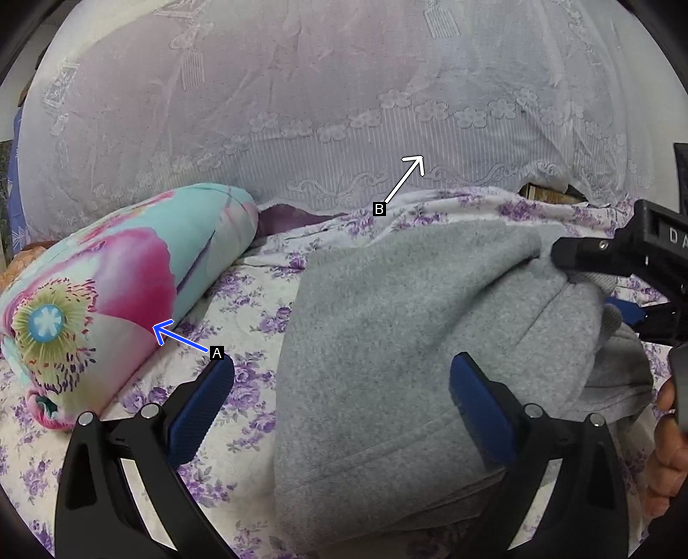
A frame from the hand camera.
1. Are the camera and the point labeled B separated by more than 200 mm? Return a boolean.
True
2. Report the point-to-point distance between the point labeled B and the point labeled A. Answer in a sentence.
The 3D distance between the point labeled B and the point labeled A comes to 422 mm.
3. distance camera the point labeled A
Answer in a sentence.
Measured from the camera, the point labeled A is 203 mm away.
